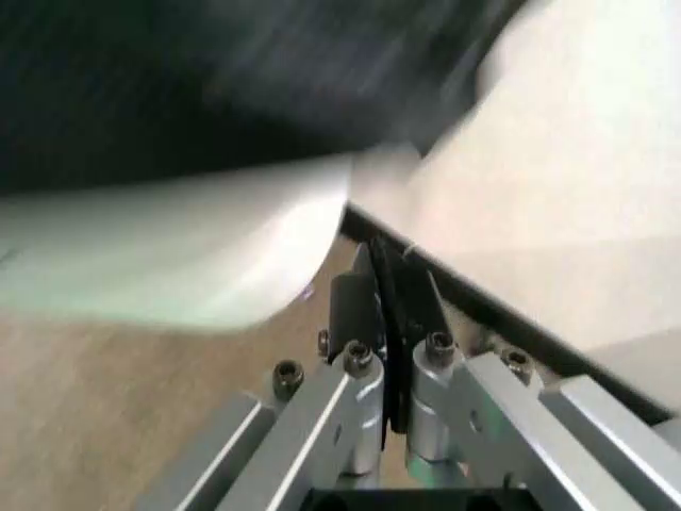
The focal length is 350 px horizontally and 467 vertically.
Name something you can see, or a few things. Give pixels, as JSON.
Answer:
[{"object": "off-white bin wall", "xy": [181, 257]}]

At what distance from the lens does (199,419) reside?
39.9cm
